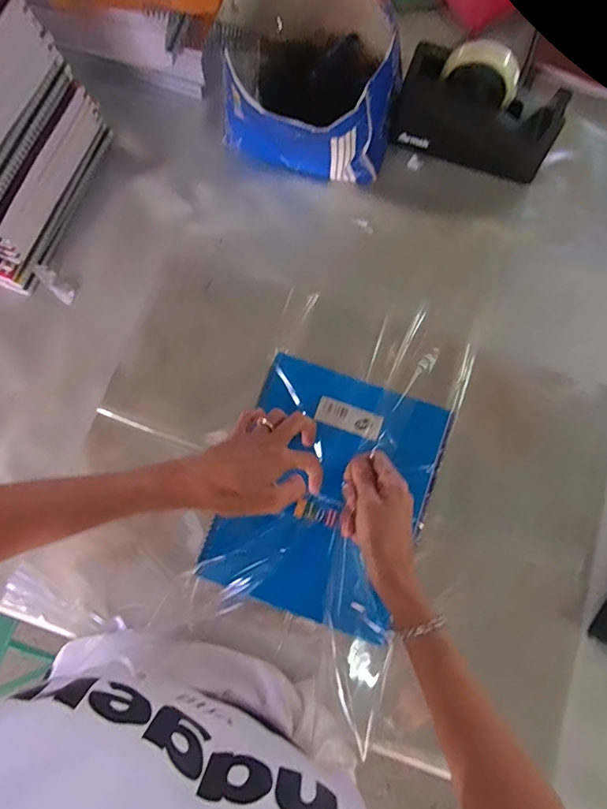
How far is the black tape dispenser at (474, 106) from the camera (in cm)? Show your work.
Opposite edges: (401, 90), (555, 142)
True size ≈ 20.5 cm
Size in the image = √((555 − 401)² + (142 − 90)²) = 163 px
Focal length ≈ 440 px
Depth = focal length × true size / size in the image = 440 × 20.5 / 163 = 55.3 cm
